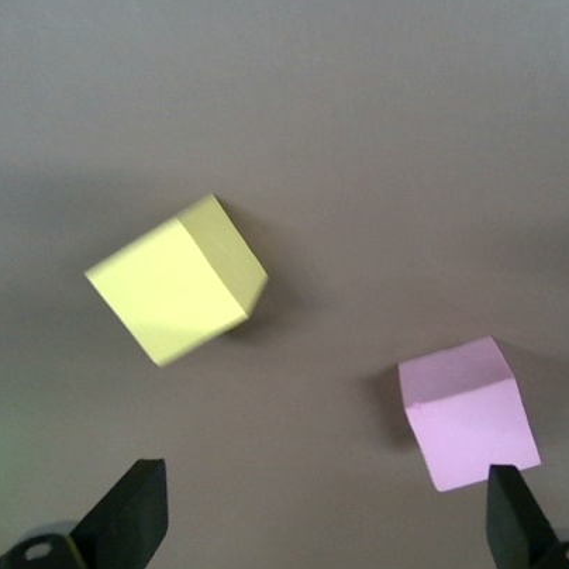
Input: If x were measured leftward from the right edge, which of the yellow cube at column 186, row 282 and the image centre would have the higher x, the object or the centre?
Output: The object
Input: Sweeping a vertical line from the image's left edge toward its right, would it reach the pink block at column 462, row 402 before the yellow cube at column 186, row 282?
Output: No
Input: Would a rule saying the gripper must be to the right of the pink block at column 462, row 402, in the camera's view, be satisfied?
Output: No
